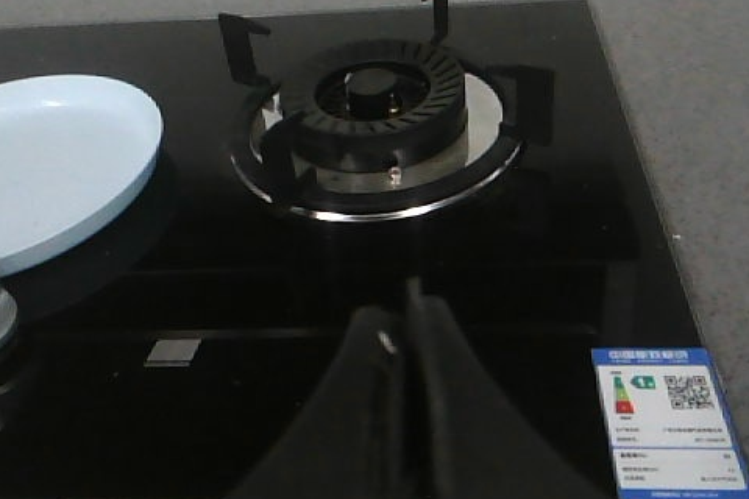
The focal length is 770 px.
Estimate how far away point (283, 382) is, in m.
0.319
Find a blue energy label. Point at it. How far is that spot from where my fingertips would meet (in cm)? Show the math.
Where the fingertips would meet: at (408, 364), depth ≈ 11.7 cm
Blue energy label: at (670, 426), depth ≈ 28.8 cm
Forward = object depth - fingertip depth = 28.8 - 11.7 = 17.1 cm
Right of the fingertips ≈ 10.2 cm
Down from the fingertips ≈ 6.9 cm
Straight-line distance = √(forward² + right² + down²) = √(17.1² + 10.2² + 6.9²) = 21.1 cm
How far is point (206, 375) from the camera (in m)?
0.326
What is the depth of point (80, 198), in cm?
42.7
